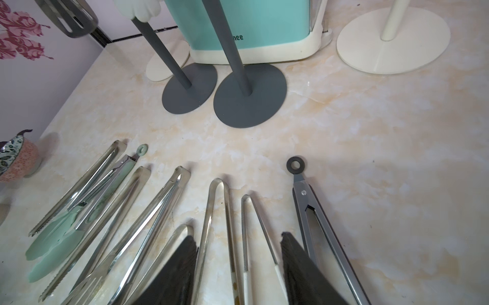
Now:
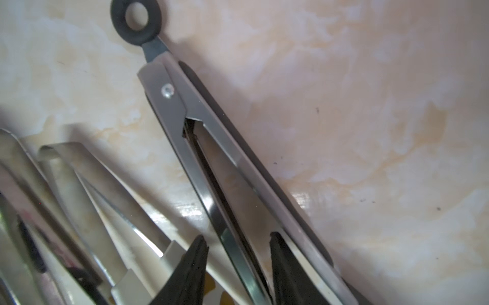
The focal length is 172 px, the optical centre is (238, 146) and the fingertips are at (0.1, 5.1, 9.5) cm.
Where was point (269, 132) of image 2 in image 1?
[343, 228]
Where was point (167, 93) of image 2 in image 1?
[303, 193]
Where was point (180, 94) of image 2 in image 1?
[307, 195]
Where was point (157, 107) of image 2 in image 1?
[297, 196]
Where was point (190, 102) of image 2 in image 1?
[311, 199]
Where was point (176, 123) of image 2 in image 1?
[303, 205]
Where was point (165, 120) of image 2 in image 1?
[299, 203]
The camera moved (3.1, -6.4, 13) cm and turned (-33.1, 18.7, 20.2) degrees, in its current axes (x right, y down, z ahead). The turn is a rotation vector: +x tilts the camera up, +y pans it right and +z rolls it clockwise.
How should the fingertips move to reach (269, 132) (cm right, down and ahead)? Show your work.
Same point in image 1: (343, 228)
Lens distortion: small, but non-square pixels can throw off triangulation
Estimated depth ≈ 9.2 cm
Right of the camera = (x - centre x) · depth / focal length = (269 - 238) · 9.2 / 172 = 1.7 cm
Down from the camera = (y - centre y) · depth / focal length = (132 - 146) · 9.2 / 172 = -0.7 cm
Offset = (right, down, depth) - fingertips = (1.7, -0.7, 9.2) - (0.1, 5.1, 9.5) = (1.6, -5.8, -0.3) cm
Would closing now pinch that exact spot? no
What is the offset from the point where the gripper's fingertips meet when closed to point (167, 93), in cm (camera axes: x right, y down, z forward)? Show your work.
Same point in image 1: (303, 193)
Lens distortion: small
With the camera's turn undone = (303, 193) rotated by (33.1, -18.7, -20.2) degrees = (239, 77)
Parallax in x = 239 - 167 = 72 px
Pixels from centre = 239 - 238 = 1 px
Depth = (focal length · move right - pixels from centre · move ahead) / parallax = (172 · 3.1 - 1 · 13) / 72 = (533.2 - 13) / 72 = 520.2 / 72 = 7.2 cm
Right of the camera = (x - centre x) · depth / focal length = (167 - 238) · 7.2 / 172 = -3.0 cm
Down from the camera = (y - centre y) · depth / focal length = (93 - 146) · 7.2 / 172 = -2.2 cm
Offset = (right, down, depth) - fingertips = (-3.0, -2.2, 7.2) - (0.1, 5.1, 9.5) = (-3.1, -7.3, -2.3) cm
Would closing now pinch that exact spot? no
